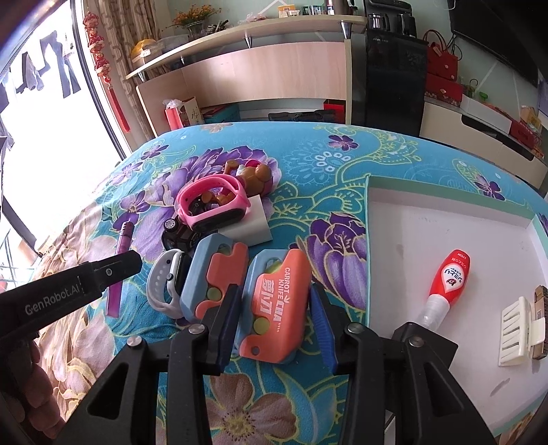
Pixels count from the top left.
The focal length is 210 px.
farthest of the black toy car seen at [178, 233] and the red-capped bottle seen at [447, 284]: black toy car
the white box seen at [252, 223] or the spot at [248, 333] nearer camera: spot at [248, 333]
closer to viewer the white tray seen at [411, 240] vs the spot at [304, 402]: spot at [304, 402]
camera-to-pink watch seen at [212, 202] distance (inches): 7
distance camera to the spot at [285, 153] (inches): 11
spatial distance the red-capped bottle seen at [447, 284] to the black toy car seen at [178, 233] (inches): 9
